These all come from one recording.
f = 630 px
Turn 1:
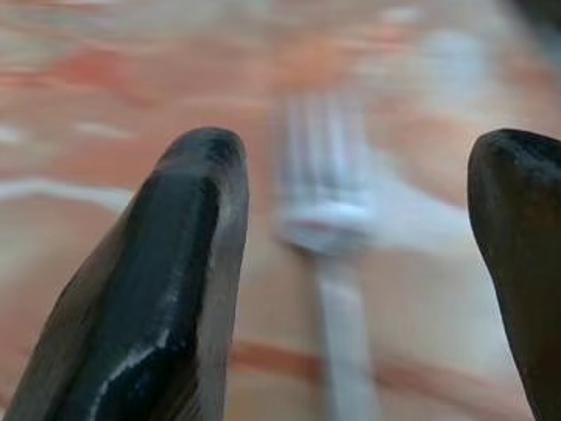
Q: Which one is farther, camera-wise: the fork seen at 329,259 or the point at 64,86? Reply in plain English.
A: the point at 64,86
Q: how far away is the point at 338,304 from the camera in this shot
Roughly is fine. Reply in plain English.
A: It's 15 cm away.
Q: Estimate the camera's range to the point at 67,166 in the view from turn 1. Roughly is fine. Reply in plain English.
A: The point at 67,166 in the view from turn 1 sits about 19 cm away.
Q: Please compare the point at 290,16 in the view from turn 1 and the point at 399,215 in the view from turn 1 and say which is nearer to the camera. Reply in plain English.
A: The point at 399,215 in the view from turn 1, it seems.
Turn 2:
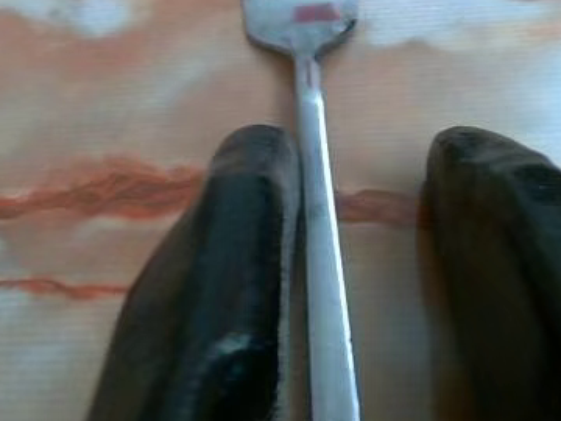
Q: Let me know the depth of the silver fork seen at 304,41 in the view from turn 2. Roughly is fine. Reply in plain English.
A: I'd estimate 12 cm.
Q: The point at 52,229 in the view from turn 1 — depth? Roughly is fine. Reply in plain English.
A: Approximately 17 cm.
